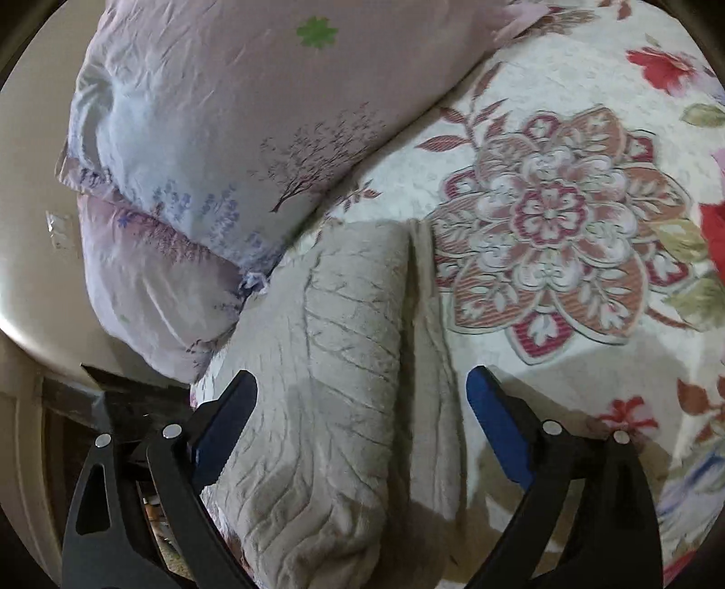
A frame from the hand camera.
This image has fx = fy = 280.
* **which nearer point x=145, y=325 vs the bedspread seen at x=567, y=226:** The bedspread seen at x=567, y=226.
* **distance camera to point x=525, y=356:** 97 millimeters.
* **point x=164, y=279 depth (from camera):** 339 millimeters.
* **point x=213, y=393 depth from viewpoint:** 427 millimeters.
